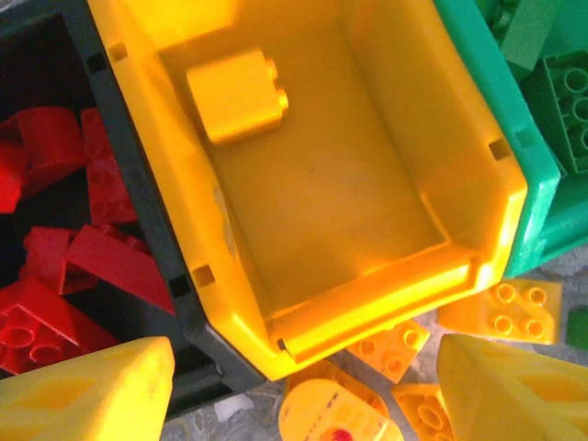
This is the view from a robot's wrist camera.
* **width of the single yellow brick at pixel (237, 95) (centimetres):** 4
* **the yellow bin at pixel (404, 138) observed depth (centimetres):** 19
